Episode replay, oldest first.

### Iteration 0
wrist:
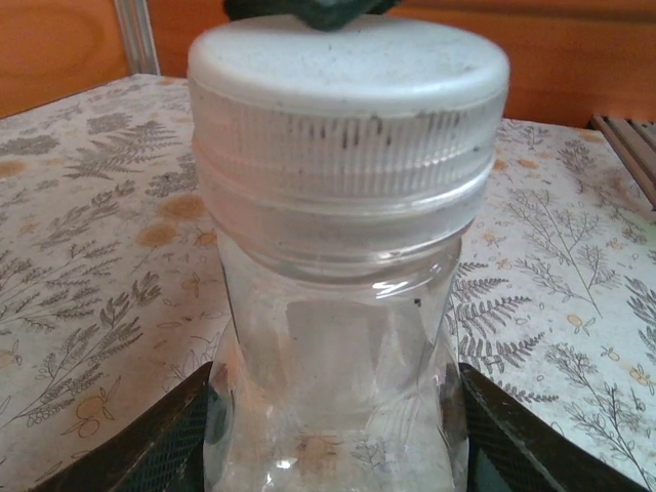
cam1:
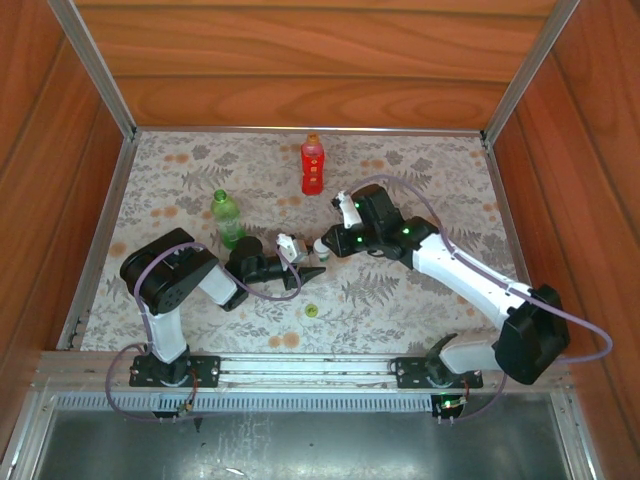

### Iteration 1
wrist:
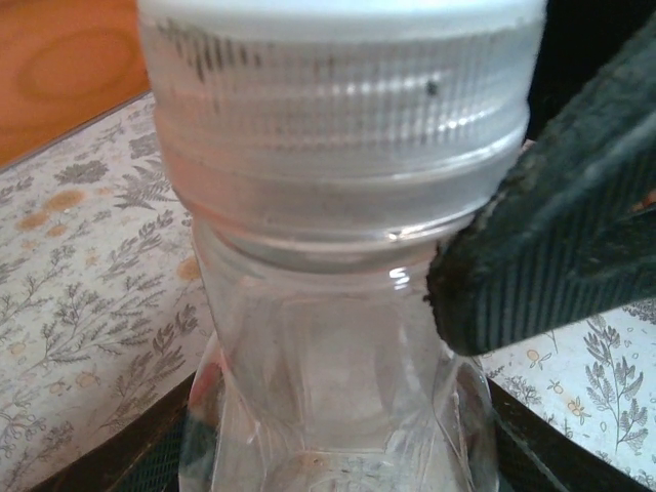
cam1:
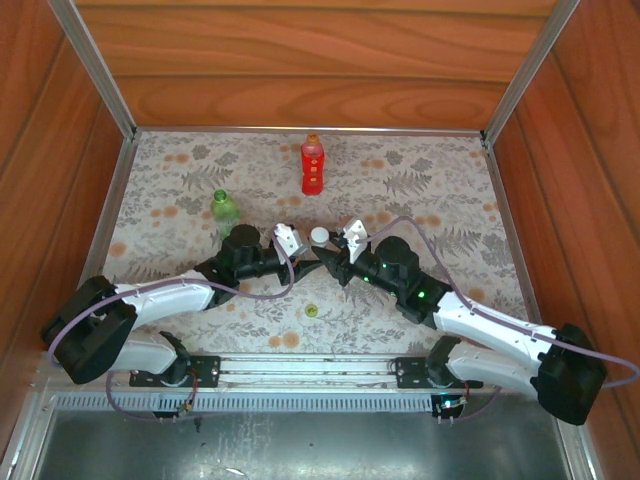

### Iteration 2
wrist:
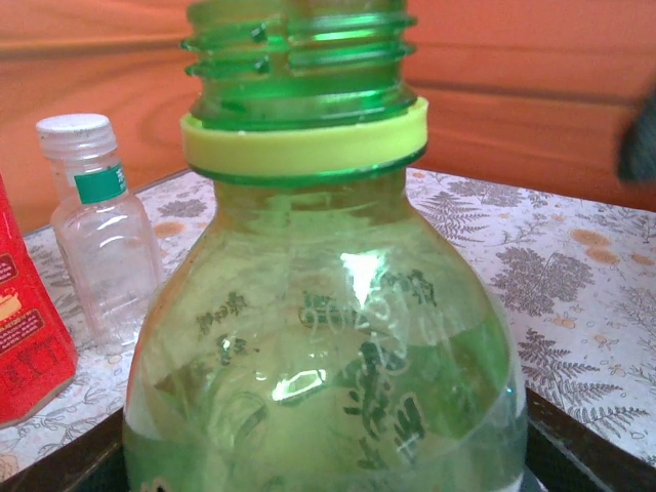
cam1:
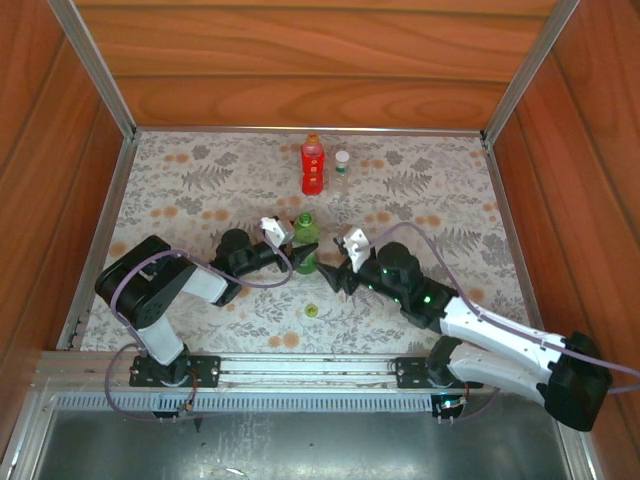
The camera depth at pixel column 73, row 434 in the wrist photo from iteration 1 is 24.8cm.
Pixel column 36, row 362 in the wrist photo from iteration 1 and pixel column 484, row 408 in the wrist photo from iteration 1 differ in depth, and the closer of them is pixel column 484, row 408 in the wrist photo from iteration 1.
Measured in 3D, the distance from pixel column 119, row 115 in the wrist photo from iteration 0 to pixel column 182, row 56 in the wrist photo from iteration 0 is 24.3cm.
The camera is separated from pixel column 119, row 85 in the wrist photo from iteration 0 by 60.5cm.
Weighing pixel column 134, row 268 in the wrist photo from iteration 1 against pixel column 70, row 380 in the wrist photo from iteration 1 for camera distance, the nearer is pixel column 70, row 380 in the wrist photo from iteration 1.
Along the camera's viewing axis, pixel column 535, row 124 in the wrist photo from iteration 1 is 10.7cm out.
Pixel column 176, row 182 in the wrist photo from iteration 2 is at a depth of 59.0cm.
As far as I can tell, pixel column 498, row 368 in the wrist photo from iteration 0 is 20.8cm from the camera.
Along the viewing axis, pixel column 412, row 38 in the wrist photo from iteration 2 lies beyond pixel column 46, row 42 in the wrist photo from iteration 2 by 15.2cm.
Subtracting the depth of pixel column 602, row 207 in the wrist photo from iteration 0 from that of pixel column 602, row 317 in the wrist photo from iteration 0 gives -10.9cm.
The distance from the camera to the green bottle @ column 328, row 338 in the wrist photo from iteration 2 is 6.2cm.
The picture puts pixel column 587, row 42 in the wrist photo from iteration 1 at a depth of 9.3cm.
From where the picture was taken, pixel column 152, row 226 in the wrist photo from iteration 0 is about 30.4cm away.
